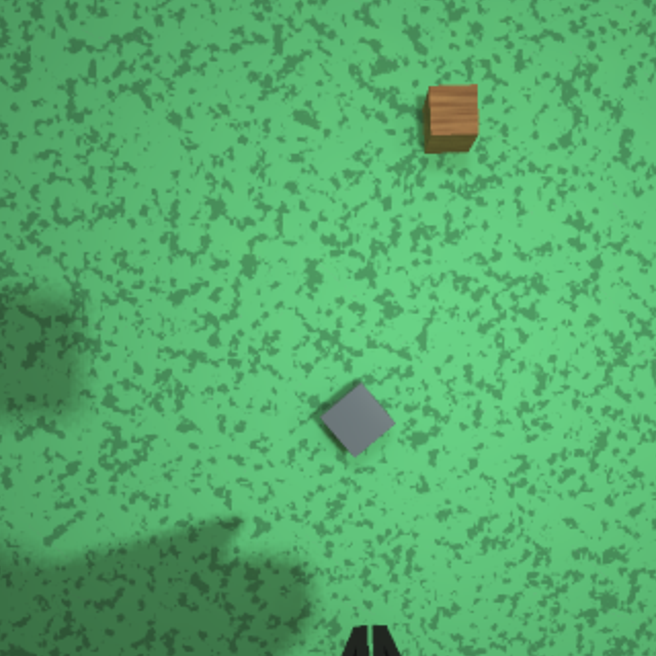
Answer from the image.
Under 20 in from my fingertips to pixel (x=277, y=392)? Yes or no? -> Yes
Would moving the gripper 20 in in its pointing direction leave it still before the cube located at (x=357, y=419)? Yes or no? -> No
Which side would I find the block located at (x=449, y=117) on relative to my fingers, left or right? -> right
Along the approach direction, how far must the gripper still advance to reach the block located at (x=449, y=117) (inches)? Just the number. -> 8.8
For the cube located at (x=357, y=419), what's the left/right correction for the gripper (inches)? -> 0.2 left
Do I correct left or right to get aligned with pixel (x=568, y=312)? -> right
